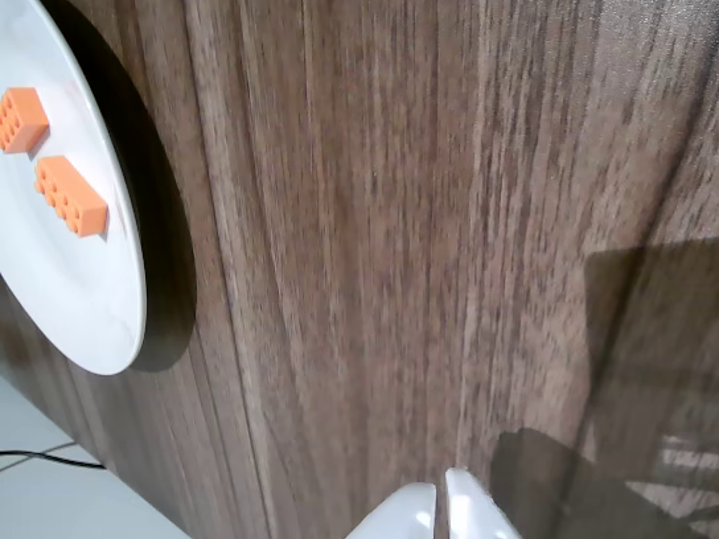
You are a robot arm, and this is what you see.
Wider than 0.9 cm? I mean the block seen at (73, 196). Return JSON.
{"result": true}
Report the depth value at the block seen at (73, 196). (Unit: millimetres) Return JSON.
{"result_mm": 205}
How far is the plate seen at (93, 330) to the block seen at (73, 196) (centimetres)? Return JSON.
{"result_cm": 7.8}
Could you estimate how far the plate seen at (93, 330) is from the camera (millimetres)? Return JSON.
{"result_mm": 250}
